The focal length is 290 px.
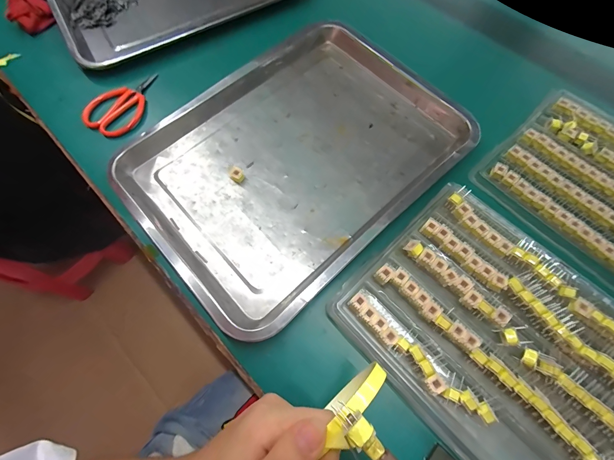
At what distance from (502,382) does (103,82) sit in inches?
22.92

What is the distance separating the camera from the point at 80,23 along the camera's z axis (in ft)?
1.454

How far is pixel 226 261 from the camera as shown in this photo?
1.019 ft

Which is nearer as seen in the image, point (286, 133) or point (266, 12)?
point (286, 133)

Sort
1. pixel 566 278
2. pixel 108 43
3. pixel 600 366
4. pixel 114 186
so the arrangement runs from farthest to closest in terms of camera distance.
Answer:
pixel 108 43, pixel 114 186, pixel 566 278, pixel 600 366

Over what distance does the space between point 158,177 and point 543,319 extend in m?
0.434

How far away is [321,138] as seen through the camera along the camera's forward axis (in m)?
0.380

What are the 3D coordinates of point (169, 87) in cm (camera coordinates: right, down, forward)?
(-19.9, -20.7, 41.7)

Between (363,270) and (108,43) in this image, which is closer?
(363,270)

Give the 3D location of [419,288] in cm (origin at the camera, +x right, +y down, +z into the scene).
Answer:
(10.9, 5.7, 27.9)

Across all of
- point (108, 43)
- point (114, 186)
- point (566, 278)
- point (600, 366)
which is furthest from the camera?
point (108, 43)

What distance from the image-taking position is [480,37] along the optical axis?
63.1 cm

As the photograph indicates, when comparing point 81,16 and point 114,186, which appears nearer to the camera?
point 114,186

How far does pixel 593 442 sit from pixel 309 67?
506 millimetres

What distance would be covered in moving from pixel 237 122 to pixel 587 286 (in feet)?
1.419

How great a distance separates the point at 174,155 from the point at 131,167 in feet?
0.168

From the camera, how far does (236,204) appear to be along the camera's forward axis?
340 millimetres

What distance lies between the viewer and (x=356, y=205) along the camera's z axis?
340 mm

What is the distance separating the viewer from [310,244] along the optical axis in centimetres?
31.9

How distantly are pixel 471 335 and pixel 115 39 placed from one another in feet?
2.024

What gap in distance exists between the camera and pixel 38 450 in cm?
28.1

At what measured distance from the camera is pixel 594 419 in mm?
240

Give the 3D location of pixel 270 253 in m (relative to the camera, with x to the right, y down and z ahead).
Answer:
(-0.040, 0.025, 0.316)
